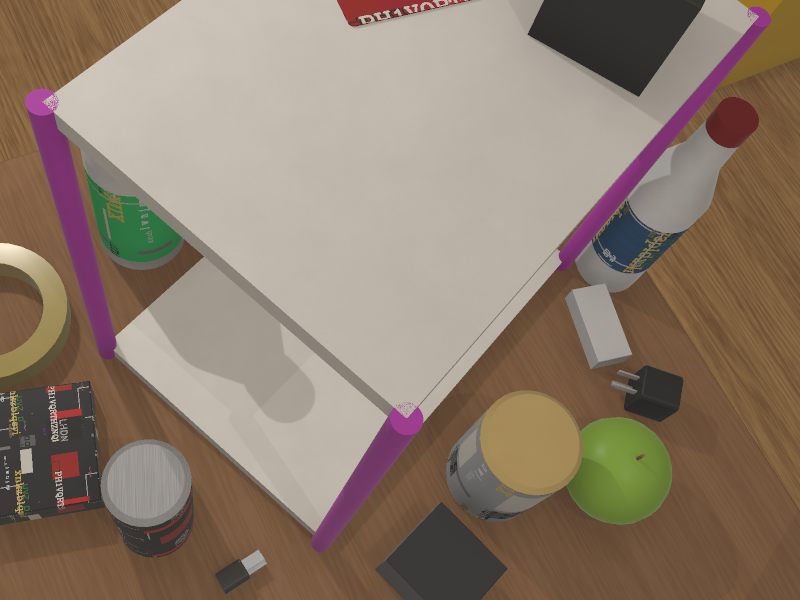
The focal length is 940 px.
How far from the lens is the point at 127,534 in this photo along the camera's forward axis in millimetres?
599

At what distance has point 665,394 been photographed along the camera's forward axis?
76.2cm

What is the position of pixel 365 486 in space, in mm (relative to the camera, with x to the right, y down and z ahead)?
(-18, 98, 495)

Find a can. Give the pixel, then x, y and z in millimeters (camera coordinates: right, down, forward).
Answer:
(149,497), at (-149, 118, 562)

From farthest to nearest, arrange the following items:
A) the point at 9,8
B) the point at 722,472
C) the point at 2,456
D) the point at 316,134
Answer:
the point at 9,8 > the point at 722,472 > the point at 2,456 > the point at 316,134

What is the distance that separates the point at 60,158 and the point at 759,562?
0.613m

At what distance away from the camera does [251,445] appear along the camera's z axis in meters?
0.707

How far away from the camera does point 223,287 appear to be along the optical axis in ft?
2.468

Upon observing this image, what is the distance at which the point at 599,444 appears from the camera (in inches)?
27.68

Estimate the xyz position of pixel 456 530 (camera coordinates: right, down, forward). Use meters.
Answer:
(0.040, 0.165, 0.676)

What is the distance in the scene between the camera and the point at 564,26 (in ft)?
1.584

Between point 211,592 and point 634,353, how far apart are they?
0.399 metres

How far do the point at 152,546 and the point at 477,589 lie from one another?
22.5 cm

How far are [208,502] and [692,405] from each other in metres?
0.410

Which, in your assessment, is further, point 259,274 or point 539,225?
point 539,225

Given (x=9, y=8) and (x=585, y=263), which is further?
(x=9, y=8)

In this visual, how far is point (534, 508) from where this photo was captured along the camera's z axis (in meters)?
0.744

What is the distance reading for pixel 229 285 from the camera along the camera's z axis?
29.68 inches
